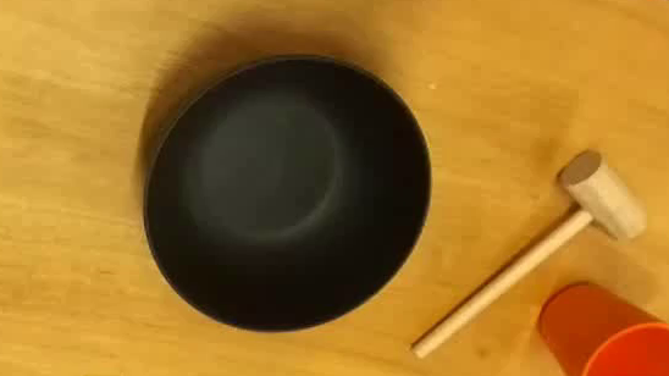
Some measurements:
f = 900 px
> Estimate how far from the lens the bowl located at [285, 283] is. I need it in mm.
598 millimetres
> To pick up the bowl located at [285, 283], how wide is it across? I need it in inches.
7 inches
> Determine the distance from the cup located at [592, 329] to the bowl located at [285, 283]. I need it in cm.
22 centimetres
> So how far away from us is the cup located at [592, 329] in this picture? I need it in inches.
24 inches
